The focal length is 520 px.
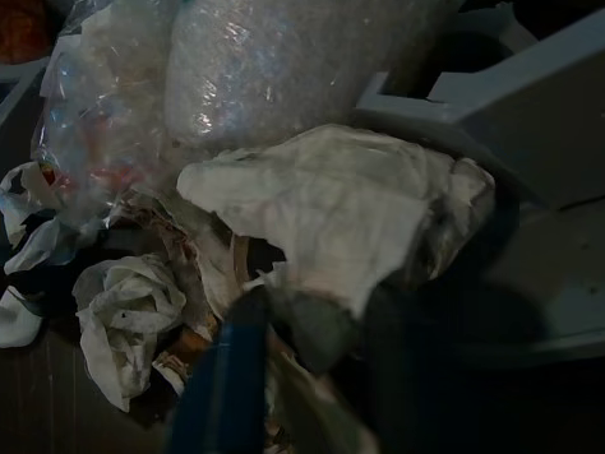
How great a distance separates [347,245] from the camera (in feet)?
0.34

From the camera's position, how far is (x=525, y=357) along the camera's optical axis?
12.3 centimetres

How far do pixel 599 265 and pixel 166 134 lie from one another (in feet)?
0.39

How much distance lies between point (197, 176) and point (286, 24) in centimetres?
4.2

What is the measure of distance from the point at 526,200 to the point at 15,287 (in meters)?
0.16

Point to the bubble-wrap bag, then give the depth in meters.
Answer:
(300, 38), 0.122 meters

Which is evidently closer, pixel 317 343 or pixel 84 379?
pixel 317 343

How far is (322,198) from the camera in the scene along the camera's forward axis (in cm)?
10.9

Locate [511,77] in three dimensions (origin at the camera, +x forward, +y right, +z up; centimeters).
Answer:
(9.7, 3.8, 2.8)

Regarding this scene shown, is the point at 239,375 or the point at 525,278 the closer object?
the point at 239,375

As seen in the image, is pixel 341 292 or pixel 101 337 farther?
pixel 101 337

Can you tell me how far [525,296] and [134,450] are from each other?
0.376 feet

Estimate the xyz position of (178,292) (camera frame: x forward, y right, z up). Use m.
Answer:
(0.152, -0.037, -0.020)

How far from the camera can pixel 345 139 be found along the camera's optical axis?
116 millimetres

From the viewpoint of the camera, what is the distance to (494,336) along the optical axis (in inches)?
4.94

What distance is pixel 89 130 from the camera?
0.16m

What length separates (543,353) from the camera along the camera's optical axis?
0.12 metres

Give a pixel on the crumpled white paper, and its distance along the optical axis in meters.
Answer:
(340,211), 0.107 meters

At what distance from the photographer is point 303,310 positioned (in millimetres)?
107
